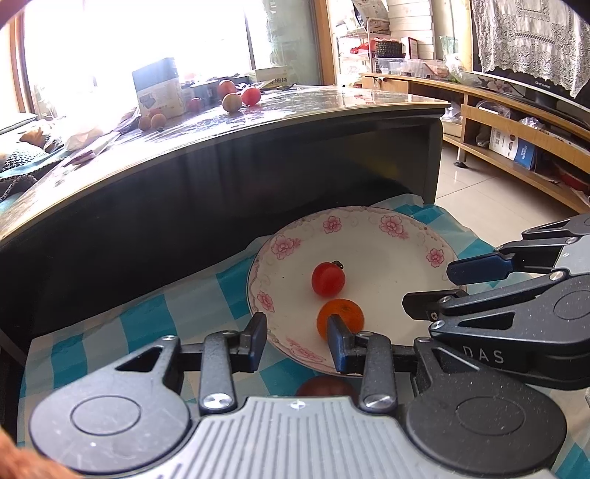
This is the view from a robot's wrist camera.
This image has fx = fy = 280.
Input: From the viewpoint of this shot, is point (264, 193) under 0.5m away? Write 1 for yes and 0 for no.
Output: 1
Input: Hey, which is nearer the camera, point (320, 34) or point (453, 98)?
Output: point (453, 98)
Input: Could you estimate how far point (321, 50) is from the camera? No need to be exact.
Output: 2.14m
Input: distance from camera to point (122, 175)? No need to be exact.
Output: 0.17m
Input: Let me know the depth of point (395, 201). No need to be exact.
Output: 0.33m
